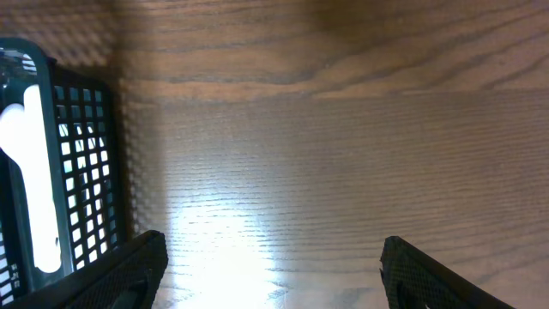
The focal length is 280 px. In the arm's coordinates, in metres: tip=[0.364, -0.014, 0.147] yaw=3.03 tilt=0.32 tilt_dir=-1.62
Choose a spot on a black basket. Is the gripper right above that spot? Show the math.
Black basket: at (75, 97)
Spot straight below the gripper: (276, 173)
Offset right in the picture ≈ -0.141 m
Offset up in the picture ≈ 0.062 m
Picture right, in the arm's axes = (cos(yaw), sin(yaw)) = (cos(3.03), sin(3.03)) = (-0.994, 0.111)
Picture up, in the arm's axes = (-sin(yaw), cos(yaw)) = (-0.111, -0.994)
Move = offset right × picture right + offset up × picture up = -0.141 × (-0.994, 0.111) + 0.062 × (-0.111, -0.994) = (0.133, -0.077) m
Target = tip + move = (0.364, -0.014) + (0.133, -0.077) = (0.497, -0.091) m
Length of the move = √(0.133² + (-0.077)²) = 0.154 m
Lined up (within 0.02 m)? 0.154 ≥ 0.02, so no
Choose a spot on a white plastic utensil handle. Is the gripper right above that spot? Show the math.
White plastic utensil handle: at (23, 146)
Spot straight below the gripper: (276, 173)
Offset right in the picture ≈ -0.223 m
Offset up in the picture ≈ 0.022 m
Picture right, in the arm's axes = (cos(yaw), sin(yaw)) = (cos(3.03), sin(3.03)) = (-0.994, 0.111)
Picture up, in the arm's axes = (-sin(yaw), cos(yaw)) = (-0.111, -0.994)
Move = offset right × picture right + offset up × picture up = -0.223 × (-0.994, 0.111) + 0.022 × (-0.111, -0.994) = (0.219, -0.047) m
Target = tip + move = (0.364, -0.014) + (0.219, -0.047) = (0.583, -0.061) m
Length of the move = √(0.219² + (-0.047)²) = 0.224 m
Lined up (within 0.02 m)? 0.224 ≥ 0.02, so no
